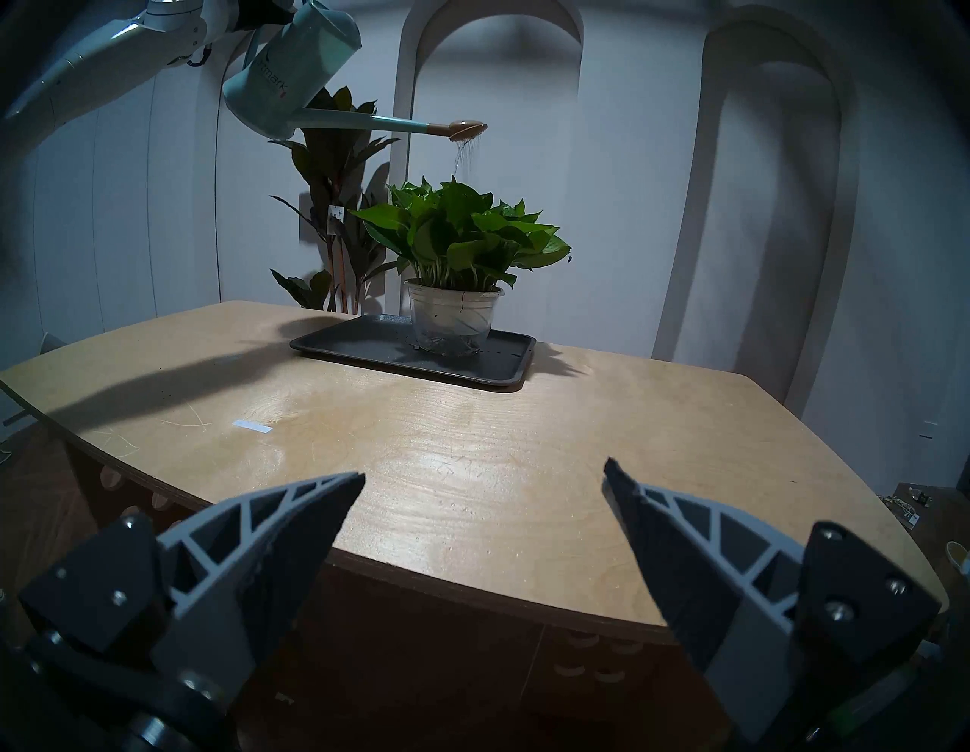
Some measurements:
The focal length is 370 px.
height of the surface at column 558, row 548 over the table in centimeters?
It's 0.0 cm up.

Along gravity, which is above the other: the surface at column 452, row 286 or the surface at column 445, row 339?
The surface at column 452, row 286 is higher.

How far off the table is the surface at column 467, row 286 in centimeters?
It's 12.4 cm up.

